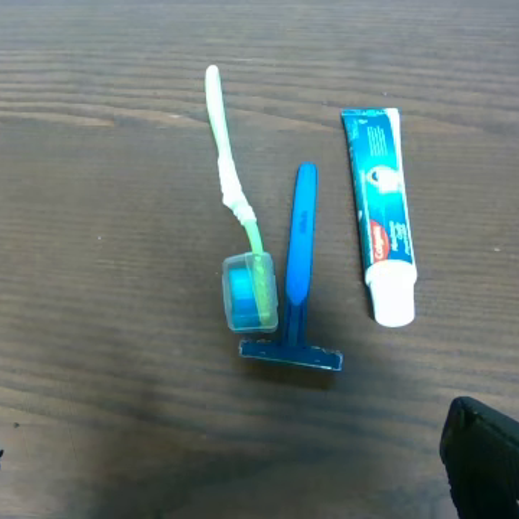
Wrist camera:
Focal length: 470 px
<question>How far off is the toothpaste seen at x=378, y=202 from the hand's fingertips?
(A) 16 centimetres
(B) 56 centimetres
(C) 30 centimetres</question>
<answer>(A) 16 centimetres</answer>
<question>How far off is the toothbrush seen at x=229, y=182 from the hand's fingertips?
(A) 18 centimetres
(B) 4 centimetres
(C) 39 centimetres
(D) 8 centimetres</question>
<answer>(A) 18 centimetres</answer>
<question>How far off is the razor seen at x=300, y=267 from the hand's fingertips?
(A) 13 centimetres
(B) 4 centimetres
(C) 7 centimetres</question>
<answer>(A) 13 centimetres</answer>
